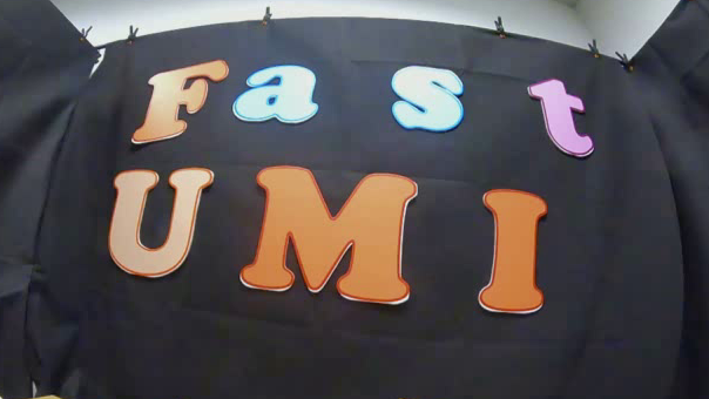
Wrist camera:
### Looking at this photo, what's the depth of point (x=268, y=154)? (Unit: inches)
39 in, roughly.

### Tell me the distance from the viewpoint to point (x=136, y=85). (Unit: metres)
It's 1.17 m away.

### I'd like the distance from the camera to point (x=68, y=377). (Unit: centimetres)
I'd estimate 77 cm.

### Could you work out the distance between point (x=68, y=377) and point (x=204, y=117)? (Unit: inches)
Roughly 39 in.

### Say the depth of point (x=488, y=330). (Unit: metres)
Approximately 0.77 m.

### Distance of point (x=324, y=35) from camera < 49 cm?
no

